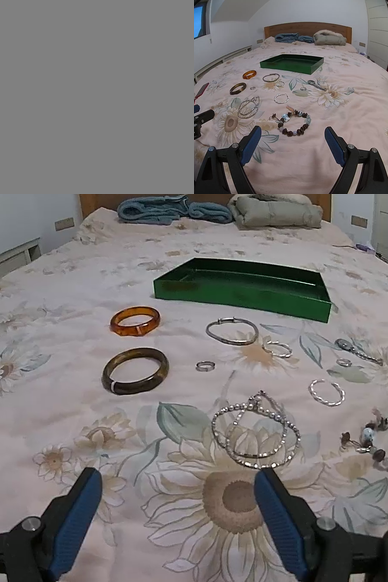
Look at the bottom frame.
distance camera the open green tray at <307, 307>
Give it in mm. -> 372
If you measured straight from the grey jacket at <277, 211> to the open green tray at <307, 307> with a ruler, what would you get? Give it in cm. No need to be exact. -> 122
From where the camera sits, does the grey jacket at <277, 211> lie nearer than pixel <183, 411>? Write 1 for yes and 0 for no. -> 0
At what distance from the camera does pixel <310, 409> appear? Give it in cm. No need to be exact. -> 24
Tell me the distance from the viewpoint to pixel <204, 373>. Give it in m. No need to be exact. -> 0.28
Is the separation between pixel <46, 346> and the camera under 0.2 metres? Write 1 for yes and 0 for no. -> 0
